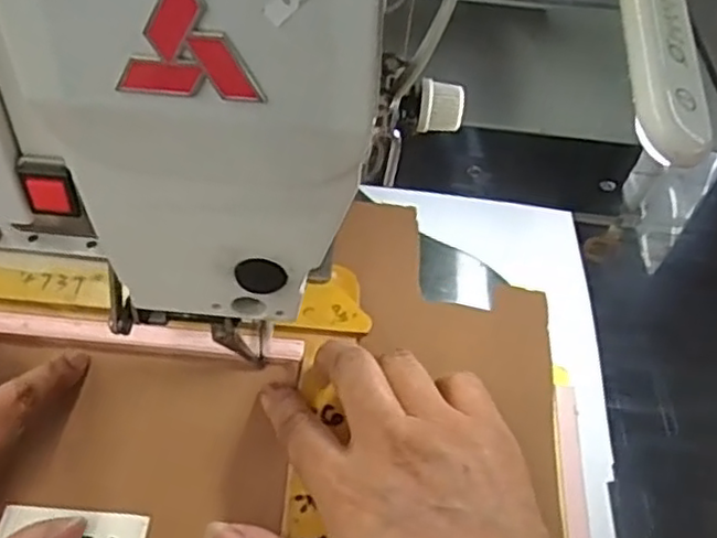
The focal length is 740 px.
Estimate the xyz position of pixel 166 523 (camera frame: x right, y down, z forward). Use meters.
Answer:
(-0.080, 0.106, 0.310)

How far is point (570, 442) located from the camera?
0.352 metres

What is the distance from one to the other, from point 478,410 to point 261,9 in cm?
18.8

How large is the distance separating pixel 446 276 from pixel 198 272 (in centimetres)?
18.2

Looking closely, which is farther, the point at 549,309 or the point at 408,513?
the point at 549,309

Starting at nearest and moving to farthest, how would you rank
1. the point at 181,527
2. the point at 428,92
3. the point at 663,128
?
the point at 663,128 < the point at 428,92 < the point at 181,527

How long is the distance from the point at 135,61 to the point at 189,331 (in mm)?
201

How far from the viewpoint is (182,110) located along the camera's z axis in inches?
7.82

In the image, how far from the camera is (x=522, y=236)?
0.435 meters

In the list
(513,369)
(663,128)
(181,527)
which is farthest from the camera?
(513,369)

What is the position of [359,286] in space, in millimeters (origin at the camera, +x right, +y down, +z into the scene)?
(0, 9, 394)

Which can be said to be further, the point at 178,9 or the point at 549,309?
the point at 549,309

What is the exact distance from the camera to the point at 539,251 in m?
0.428

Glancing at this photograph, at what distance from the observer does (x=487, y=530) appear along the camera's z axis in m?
0.264

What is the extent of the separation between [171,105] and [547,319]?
26.2 centimetres

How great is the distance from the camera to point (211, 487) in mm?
322

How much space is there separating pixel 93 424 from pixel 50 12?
0.211m

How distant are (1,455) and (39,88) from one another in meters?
0.194

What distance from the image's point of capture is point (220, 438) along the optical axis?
1.105 feet

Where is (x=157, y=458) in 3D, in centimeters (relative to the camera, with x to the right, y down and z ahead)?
(-8.9, 8.4, 32.8)

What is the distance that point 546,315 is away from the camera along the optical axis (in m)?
0.401

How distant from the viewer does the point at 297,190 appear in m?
0.219
